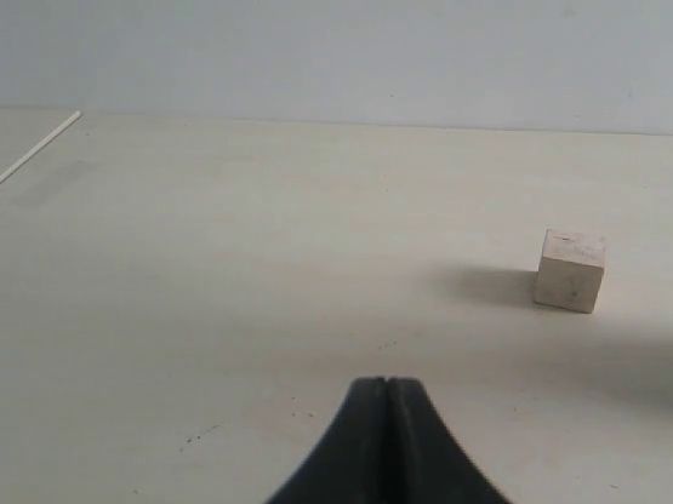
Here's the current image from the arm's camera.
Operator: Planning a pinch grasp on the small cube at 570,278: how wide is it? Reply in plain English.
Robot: I'd estimate 1.6 inches.
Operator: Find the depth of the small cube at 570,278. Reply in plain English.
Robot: Somewhere near 15.7 inches.
